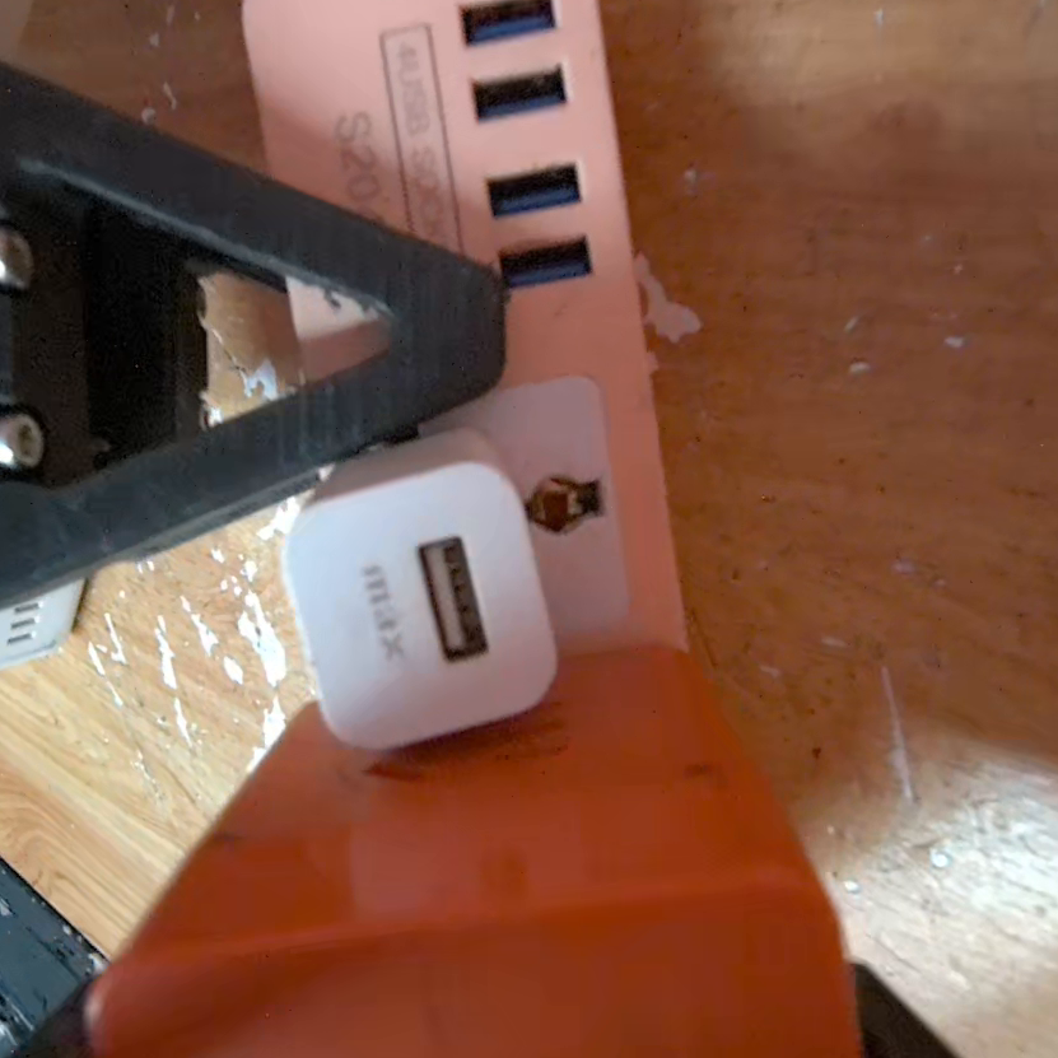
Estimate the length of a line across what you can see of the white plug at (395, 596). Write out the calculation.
Real size: about 2.7 cm
Opposite edges: (301, 622), (536, 558)
Size in the image = sqrt((536 - 301)^2 + (622 - 558)^2) = 244 px
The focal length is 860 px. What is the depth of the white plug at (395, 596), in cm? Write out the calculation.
Depth = focal length * real size / size in the image = 860 * 2.7 / 244 = 9.5 cm
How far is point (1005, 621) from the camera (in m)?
0.120
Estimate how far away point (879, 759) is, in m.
0.133
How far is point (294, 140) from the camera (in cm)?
12.1
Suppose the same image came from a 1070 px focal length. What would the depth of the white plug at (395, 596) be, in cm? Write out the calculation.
Depth = focal length * real size / size in the image = 1070 * 2.7 / 244 = 11.8 cm
